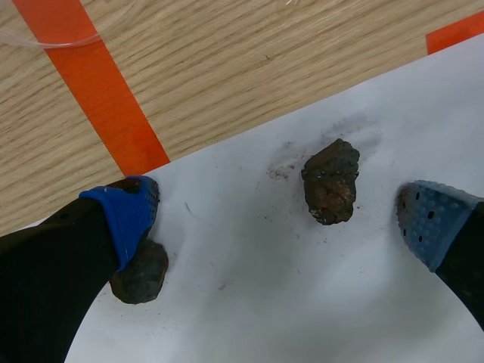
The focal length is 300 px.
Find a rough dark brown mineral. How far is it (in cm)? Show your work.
Position in the image: (330, 173)
Opposite edges: (326, 225), (332, 144)
Size in pixels = sqrt((332 - 326)^2 + (225 - 144)^2) = 81 px
Physical size ≈ 2.9 cm
Depth = focal length * physical size / size in pixels = 300 * 2.9 / 81 = 10.7 cm
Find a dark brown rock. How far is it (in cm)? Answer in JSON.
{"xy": [134, 285], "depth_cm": 11.9}
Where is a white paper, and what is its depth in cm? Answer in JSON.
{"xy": [268, 285], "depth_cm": 13.9}
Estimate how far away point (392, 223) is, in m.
0.12
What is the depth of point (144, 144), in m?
0.12
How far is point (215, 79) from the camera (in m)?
0.10
